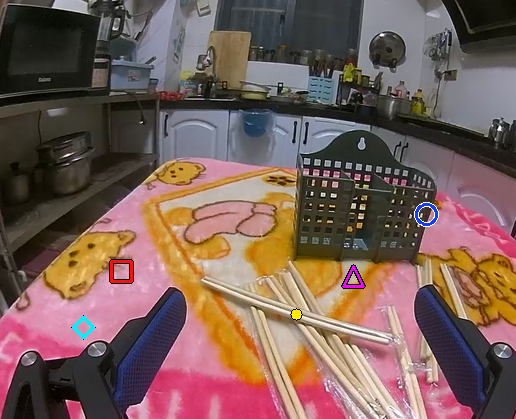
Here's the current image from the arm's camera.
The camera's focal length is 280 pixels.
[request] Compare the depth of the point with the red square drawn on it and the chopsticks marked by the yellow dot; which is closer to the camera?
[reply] chopsticks marked by the yellow dot
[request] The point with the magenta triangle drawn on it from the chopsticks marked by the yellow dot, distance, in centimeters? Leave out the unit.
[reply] 10.9
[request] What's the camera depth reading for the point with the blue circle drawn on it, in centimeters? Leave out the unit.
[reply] 31.7
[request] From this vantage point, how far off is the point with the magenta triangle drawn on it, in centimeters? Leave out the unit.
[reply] 31.0
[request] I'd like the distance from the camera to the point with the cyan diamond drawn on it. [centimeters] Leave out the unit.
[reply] 20.9
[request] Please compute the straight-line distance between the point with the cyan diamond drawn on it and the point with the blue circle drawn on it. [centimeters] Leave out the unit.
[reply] 41.2
